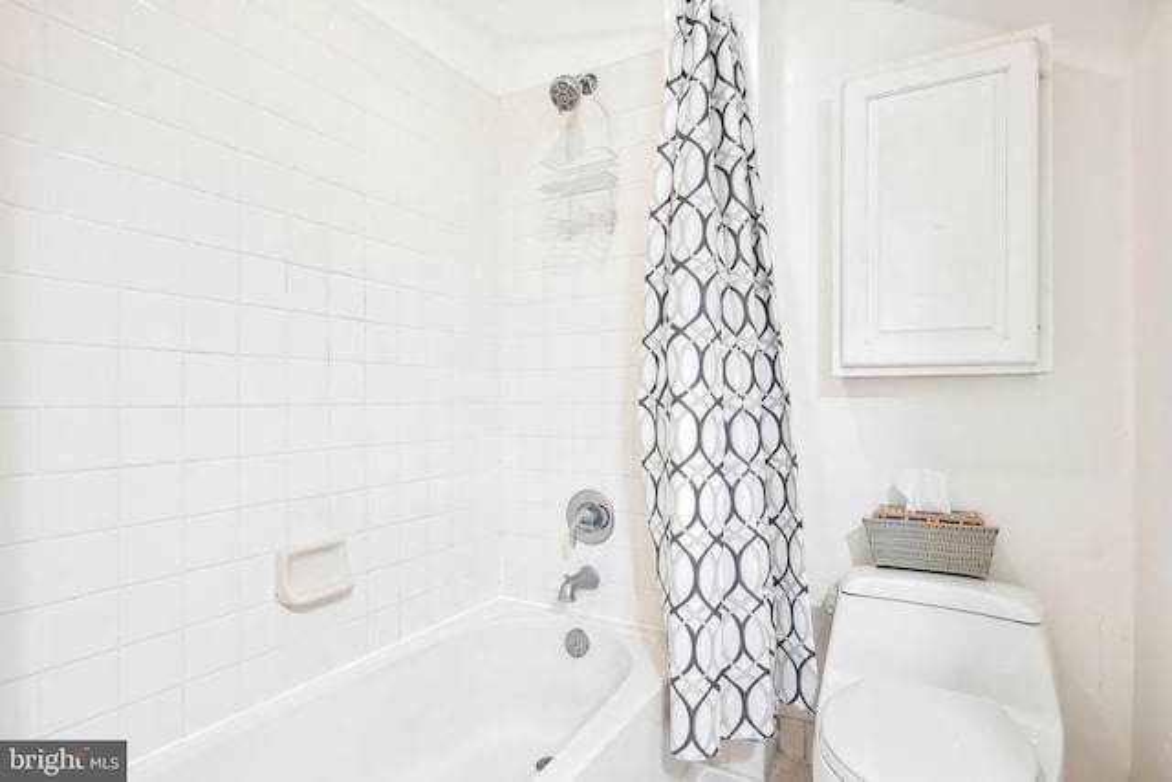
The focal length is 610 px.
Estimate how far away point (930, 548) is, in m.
1.57
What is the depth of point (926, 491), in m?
1.62
